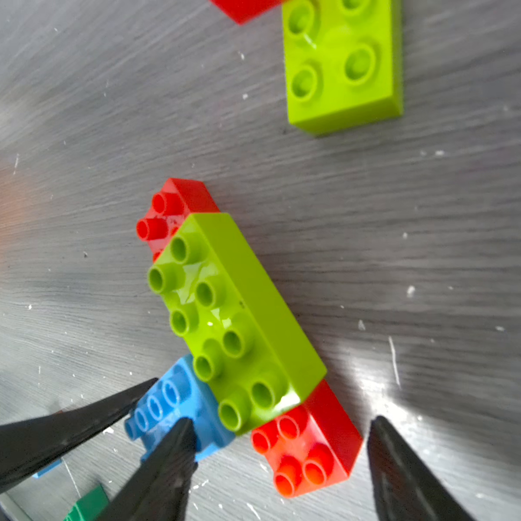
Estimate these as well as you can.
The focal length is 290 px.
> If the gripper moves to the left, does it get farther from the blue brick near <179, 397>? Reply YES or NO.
NO
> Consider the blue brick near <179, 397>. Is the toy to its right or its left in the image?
right
